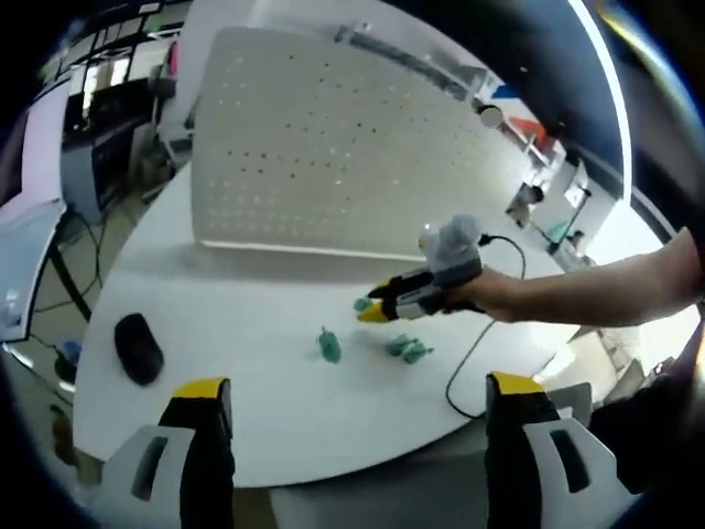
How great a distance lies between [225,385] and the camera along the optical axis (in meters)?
0.090

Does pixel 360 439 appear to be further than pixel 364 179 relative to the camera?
No

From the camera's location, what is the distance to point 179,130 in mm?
1569

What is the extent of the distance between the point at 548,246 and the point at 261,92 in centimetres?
245.2

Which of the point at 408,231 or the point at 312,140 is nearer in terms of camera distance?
the point at 312,140

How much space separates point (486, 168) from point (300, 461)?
1.979 ft

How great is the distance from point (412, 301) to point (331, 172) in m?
0.233

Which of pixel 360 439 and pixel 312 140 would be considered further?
pixel 312 140

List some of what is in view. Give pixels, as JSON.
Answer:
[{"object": "black mouse", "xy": [138, 347]}]

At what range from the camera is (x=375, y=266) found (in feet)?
1.625

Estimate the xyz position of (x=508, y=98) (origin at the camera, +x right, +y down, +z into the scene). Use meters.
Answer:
(2.448, -2.743, 2.407)

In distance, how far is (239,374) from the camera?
0.242 metres

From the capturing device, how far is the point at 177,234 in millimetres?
361

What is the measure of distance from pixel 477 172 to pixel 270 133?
41.2cm

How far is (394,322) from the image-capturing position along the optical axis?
397 mm

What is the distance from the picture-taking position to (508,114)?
2.611 metres

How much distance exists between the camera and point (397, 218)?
1.513 feet

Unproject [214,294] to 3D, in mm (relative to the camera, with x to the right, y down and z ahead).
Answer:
(-216, 39, 309)
